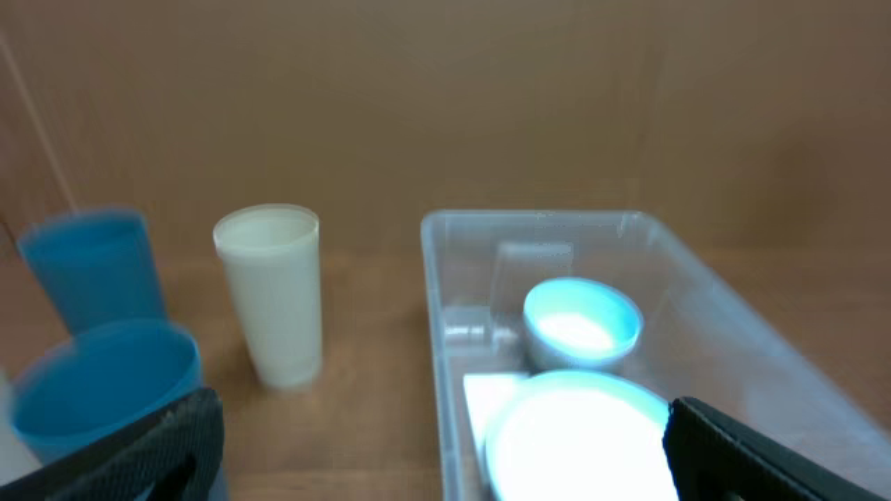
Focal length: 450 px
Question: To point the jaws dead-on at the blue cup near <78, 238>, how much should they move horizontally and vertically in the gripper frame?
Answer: 32.8 cm to the left, 9.3 cm down.

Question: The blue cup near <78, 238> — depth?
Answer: Around 39.8 cm.

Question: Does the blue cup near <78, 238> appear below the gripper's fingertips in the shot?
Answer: No.

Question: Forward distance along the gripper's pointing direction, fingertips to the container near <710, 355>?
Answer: Around 27.2 cm.

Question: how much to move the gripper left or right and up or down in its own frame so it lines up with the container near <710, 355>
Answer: 25.2 cm to the right, 20.6 cm down.

